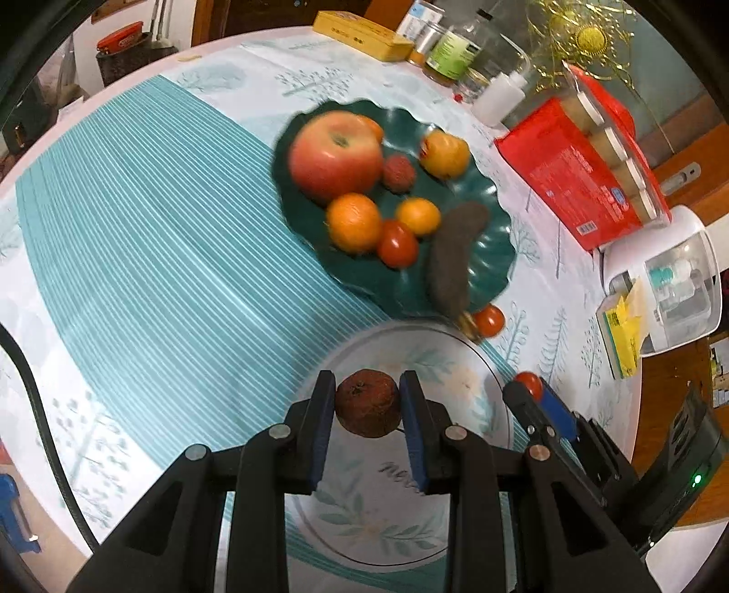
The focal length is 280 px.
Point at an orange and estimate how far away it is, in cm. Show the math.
Pixel: (353, 215)
Opposite edges: (347, 193), (361, 254)
Size in pixels = √((361 - 347)² + (254 - 193)²) = 63 px
Actual size ≈ 4.1 cm
Depth = focal length × actual size / size in pixels = 280 × 4.1 / 63 = 18.2 cm
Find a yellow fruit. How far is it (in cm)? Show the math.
Pixel: (418, 215)
Opposite edges: (402, 201), (436, 229)
Size in pixels = √((436 - 402)² + (229 - 201)²) = 44 px
Actual size ≈ 3.4 cm
Depth = focal length × actual size / size in pixels = 280 × 3.4 / 44 = 21.6 cm
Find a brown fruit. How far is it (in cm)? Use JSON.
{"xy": [368, 398], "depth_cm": 10.5}
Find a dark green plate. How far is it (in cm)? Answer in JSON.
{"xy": [401, 293], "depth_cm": 19.4}
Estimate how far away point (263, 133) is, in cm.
21.2
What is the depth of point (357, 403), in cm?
10.5
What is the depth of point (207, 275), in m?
0.163
